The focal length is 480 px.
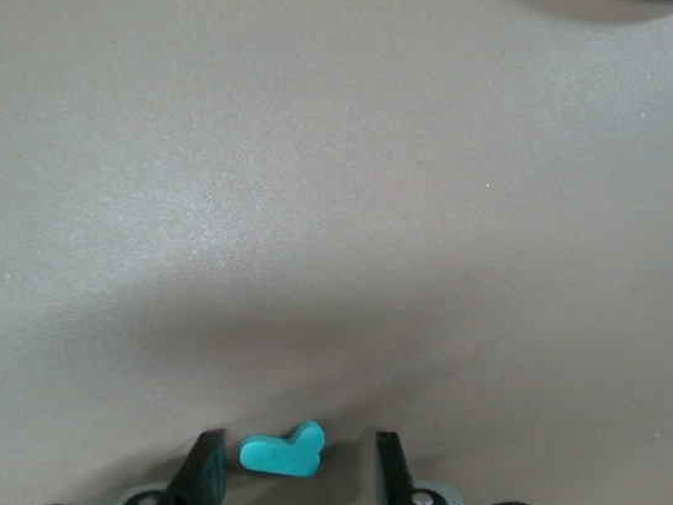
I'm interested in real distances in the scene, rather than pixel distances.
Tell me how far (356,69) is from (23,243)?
0.395ft

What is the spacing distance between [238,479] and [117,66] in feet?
0.450

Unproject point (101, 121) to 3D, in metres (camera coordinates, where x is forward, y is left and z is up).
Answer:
(0.150, 0.073, 0.041)

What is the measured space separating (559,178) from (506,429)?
0.309 feet

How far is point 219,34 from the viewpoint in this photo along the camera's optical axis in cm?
15.9

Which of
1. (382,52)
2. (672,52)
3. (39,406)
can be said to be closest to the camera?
(39,406)

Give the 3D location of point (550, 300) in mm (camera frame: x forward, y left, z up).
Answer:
(177, -79, -18)

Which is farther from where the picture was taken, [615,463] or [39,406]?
[615,463]

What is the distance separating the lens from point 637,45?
0.190 meters

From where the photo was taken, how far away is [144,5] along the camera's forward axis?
15.5 cm

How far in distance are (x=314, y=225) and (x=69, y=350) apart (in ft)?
0.282

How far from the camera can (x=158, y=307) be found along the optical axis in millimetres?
151

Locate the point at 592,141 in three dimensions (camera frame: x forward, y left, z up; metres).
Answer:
(0.184, -0.097, 0.042)

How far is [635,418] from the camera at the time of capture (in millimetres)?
182

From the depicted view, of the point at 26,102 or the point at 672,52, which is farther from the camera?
the point at 672,52

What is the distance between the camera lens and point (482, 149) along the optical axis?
0.175 meters

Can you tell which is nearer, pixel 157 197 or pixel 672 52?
pixel 157 197

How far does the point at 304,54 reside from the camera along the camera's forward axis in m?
0.164

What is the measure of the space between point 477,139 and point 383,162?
36mm

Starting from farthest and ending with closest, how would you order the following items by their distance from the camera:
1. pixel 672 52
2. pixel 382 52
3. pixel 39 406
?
pixel 672 52
pixel 382 52
pixel 39 406

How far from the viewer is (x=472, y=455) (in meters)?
0.168

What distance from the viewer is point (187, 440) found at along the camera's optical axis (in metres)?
0.150
